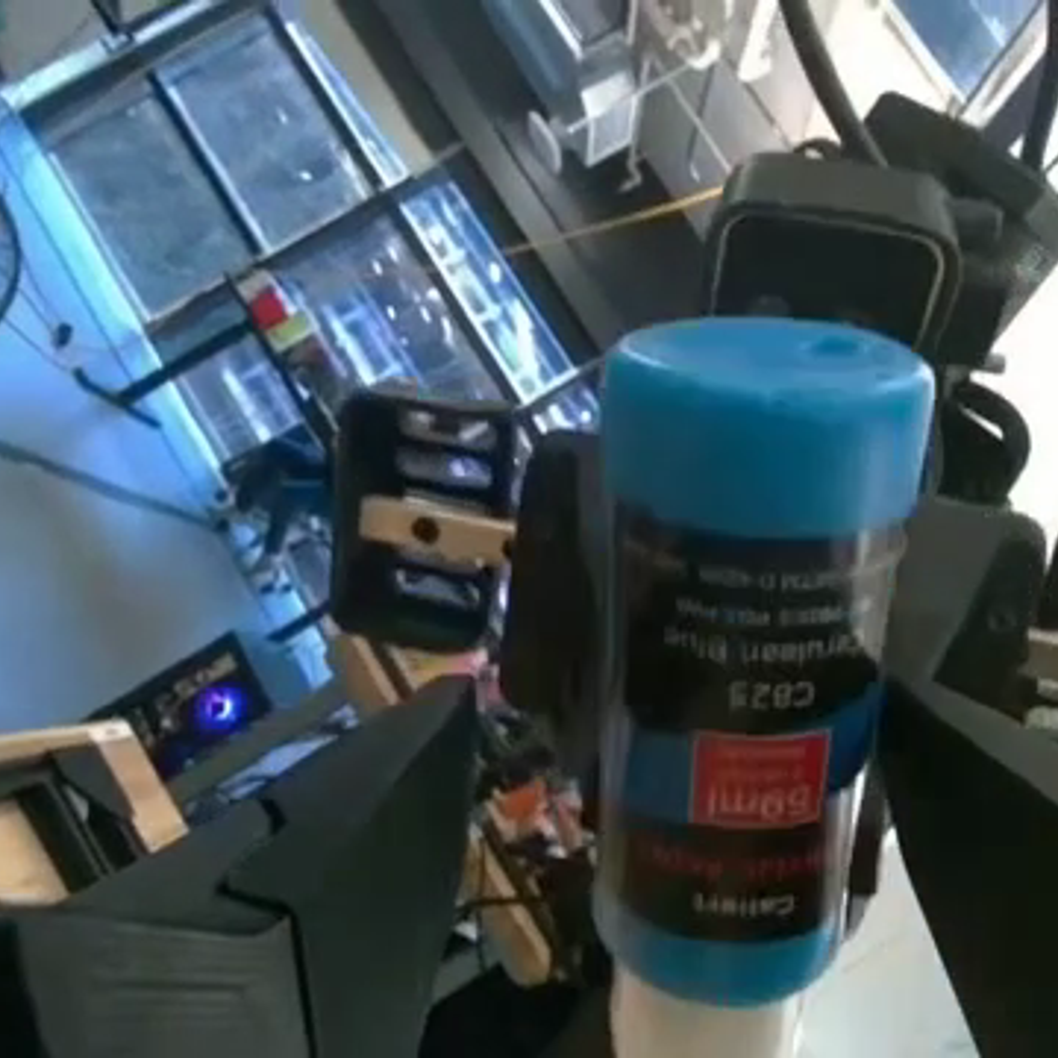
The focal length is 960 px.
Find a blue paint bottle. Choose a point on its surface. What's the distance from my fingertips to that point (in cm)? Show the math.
Where the fingertips would meet: at (699, 704), depth ~ 11.0 cm
Blue paint bottle: at (765, 421), depth ~ 8.2 cm
Ahead = object depth - fingertip depth = 8.2 - 11.0 = -2.8 cm
Right of the fingertips ~ 0.3 cm
Down from the fingertips ~ -2.9 cm
Distance = sqrt(ahead**2 + right**2 + down**2) = sqrt((-2.8)**2 + 0.3**2 + (-2.9)**2) = 4.0 cm
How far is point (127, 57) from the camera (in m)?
4.453
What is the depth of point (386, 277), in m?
4.526
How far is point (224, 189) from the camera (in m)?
4.490
